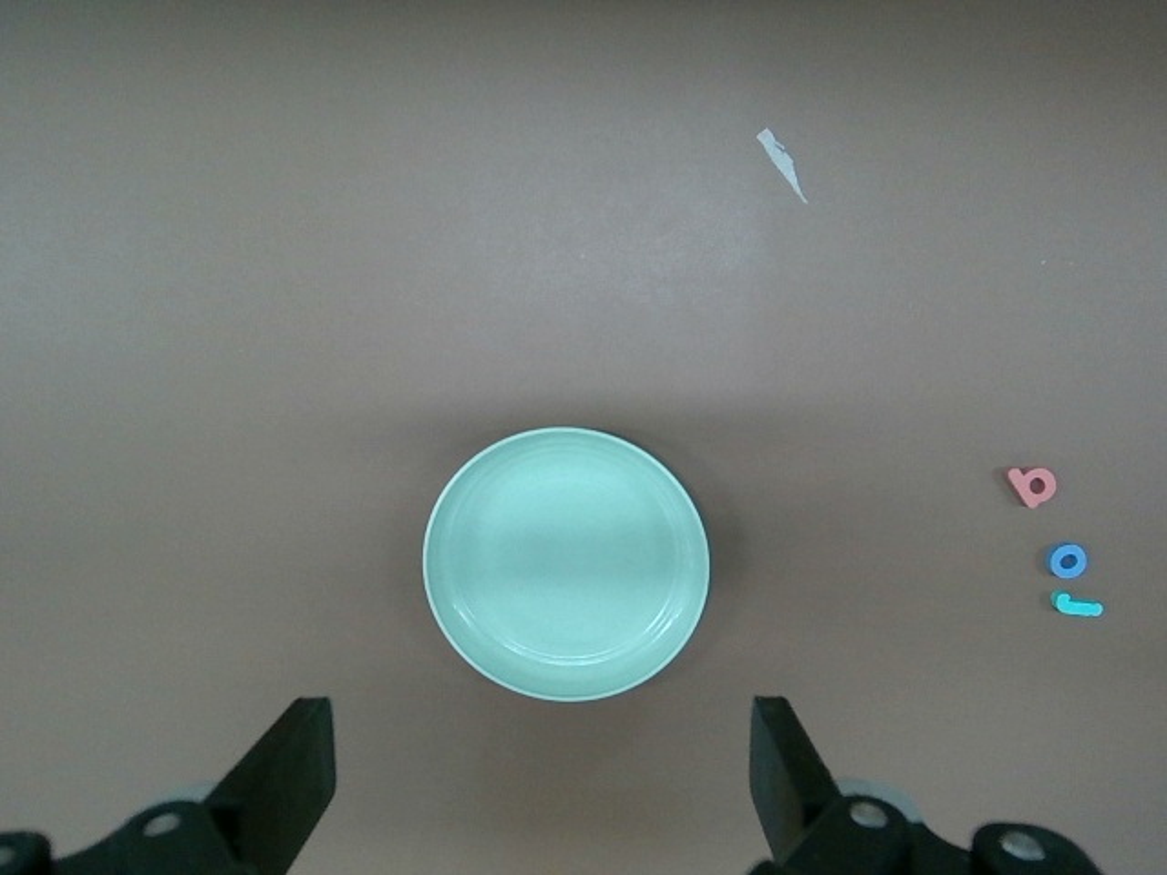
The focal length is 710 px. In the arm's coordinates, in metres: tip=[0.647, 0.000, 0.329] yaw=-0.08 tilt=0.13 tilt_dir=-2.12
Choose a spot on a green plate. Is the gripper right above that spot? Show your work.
Green plate: pixel (568, 564)
Where the gripper would land: (601, 440)
Error right in the picture ~ -0.027 m
Error up in the picture ~ -0.093 m
Picture right, in the arm's axes = (cos(yaw), sin(yaw)) = (cos(-0.08), sin(-0.08)) = (0.997, -0.080)
Picture up, in the arm's axes = (-sin(yaw), cos(yaw)) = (0.080, 0.997)
Move = error right * picture right + error up * picture up = -0.027 * (0.997, -0.080) + (-0.093) * (0.080, 0.997) = (-0.034, -0.091) m
New position = tip + move = (0.647, 0.000) + (-0.034, -0.091) = (0.613, -0.091) m
Length of the move = sqrt((-0.034)**2 + (-0.091)**2) = 0.097 m
Lined up (within 0.02 m)? 0.097 >= 0.02, so no
